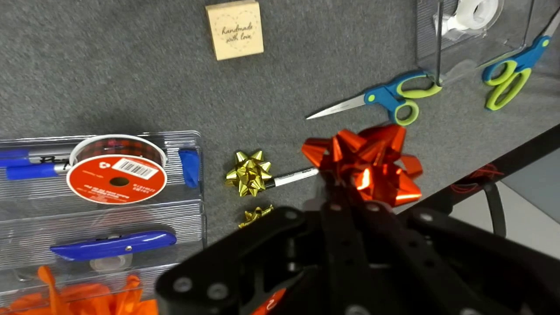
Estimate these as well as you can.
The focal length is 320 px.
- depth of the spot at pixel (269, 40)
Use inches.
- 14.3 inches
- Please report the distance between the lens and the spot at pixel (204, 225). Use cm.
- 45.4 centimetres
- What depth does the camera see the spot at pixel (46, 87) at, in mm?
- 324 millimetres
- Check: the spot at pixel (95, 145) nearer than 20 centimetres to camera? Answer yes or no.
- no
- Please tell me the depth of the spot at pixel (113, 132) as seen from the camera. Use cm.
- 37.0 centimetres
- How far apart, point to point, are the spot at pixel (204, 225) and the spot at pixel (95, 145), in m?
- 0.190 metres
